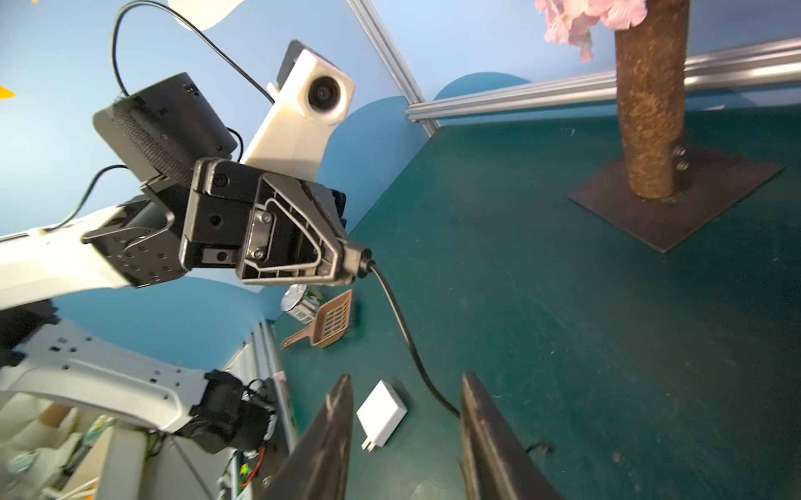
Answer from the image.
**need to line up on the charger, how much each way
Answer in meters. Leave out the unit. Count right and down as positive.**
-0.030, 0.269

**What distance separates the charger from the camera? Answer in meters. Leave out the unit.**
0.368

